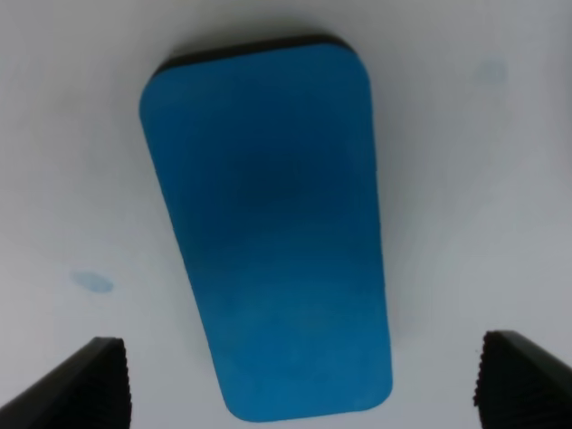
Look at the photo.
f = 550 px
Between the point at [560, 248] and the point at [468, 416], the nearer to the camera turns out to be the point at [560, 248].
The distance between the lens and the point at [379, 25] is 12.4cm.
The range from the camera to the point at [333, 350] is 15.0cm.
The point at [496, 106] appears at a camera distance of 13.7cm.
